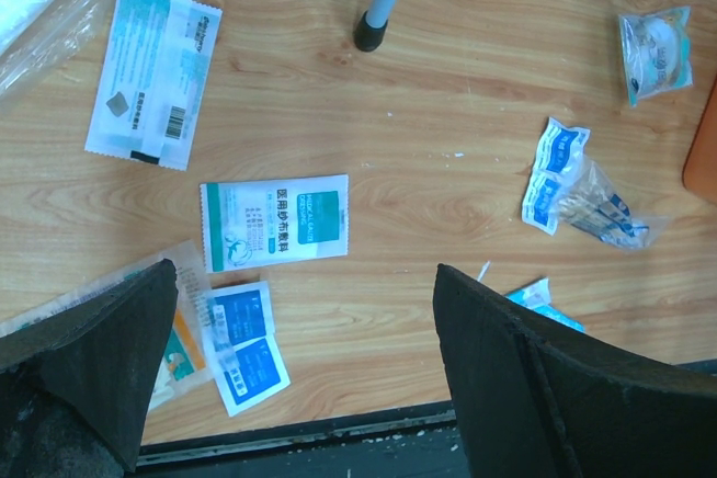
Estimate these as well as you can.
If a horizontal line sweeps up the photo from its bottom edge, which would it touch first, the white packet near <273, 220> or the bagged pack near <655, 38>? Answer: the white packet
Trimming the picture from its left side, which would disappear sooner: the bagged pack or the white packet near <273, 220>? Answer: the white packet
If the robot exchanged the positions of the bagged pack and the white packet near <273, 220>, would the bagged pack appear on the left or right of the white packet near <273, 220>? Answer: left
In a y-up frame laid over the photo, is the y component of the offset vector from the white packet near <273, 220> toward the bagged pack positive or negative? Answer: positive
